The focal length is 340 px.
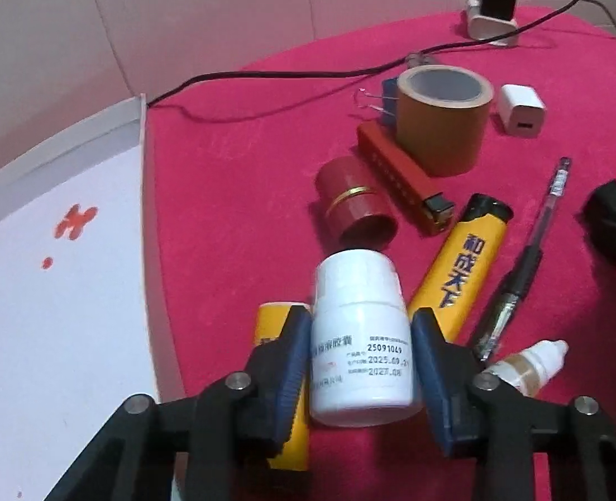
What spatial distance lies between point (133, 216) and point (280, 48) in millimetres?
227

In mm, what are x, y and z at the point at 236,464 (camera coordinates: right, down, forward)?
(-16, 42, 58)

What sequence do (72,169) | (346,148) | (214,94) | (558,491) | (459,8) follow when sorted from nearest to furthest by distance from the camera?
(558,491) → (346,148) → (72,169) → (214,94) → (459,8)

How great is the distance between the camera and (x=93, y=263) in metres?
0.181

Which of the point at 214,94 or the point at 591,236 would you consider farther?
the point at 214,94

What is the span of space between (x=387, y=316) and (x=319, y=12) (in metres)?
0.323

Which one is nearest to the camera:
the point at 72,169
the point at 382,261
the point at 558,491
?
the point at 558,491

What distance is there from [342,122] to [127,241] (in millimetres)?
159

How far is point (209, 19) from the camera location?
255mm

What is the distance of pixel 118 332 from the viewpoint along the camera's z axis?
0.153m

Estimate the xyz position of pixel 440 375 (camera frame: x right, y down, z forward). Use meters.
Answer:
(0.033, 0.032, 0.079)

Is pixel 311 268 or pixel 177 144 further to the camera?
pixel 177 144

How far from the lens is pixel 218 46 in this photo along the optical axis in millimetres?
279

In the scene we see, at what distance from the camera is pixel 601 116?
0.634ft

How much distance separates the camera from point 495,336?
0.118m

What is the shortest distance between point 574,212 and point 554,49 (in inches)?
10.72

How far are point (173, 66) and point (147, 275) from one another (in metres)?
0.239

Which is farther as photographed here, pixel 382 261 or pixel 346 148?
pixel 346 148

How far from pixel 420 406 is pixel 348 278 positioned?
0.159 ft

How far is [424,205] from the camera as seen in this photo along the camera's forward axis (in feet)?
0.500

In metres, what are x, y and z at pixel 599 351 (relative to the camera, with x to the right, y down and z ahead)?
(0.127, 0.048, 0.107)

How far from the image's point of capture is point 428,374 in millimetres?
85

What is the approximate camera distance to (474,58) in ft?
0.849
